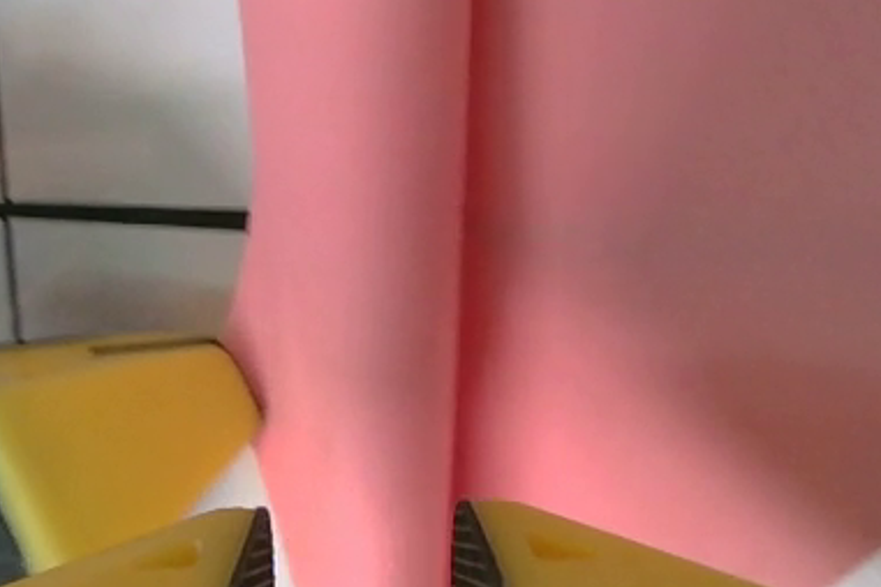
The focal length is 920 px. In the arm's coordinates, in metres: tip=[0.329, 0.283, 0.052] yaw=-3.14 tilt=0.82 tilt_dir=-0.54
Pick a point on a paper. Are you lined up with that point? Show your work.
Paper: at (583, 33)
Where the gripper would land if lowered vertically: (559, 454)
Error right in the image: about 0.004 m
Error up in the image: about 0.055 m
Image right, in the arm's axes = (cos(yaw), sin(yaw)) = (cos(-3.14), sin(-3.14)) = (-1.000, -0.002)
Image up, in the arm's axes = (-sin(yaw), cos(yaw)) = (0.002, -1.000)
Move = error right * image right + error up * image up = 0.004 * (-1.000, -0.002) + 0.055 * (0.002, -1.000) = (-0.004, -0.055) m
New position = tip + move = (0.329, 0.283) + (-0.004, -0.055) = (0.325, 0.228) m
Length of the move = sqrt((-0.004)^2 + (-0.055)^2) = 0.055 m
Lined up (within 0.02 m)? 0.055 >= 0.02, so no
